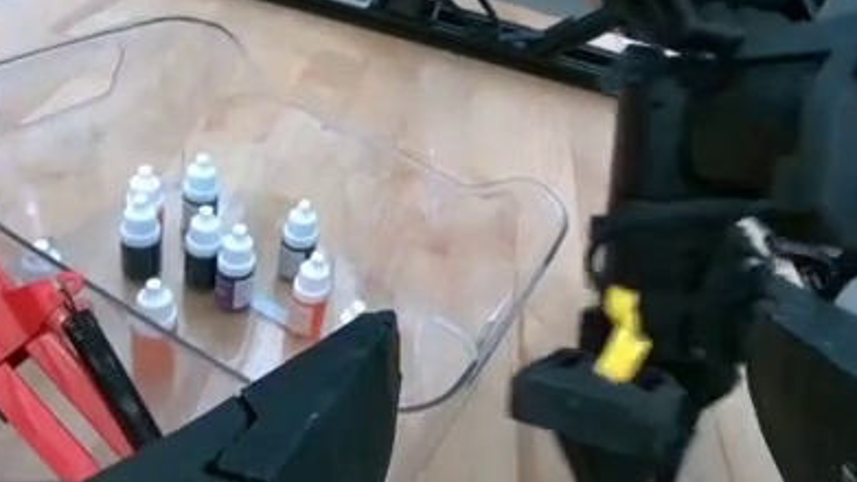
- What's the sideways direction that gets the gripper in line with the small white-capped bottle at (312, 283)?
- left
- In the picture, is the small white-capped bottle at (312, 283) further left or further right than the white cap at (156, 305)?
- right
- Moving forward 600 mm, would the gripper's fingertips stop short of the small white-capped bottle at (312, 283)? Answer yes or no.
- no
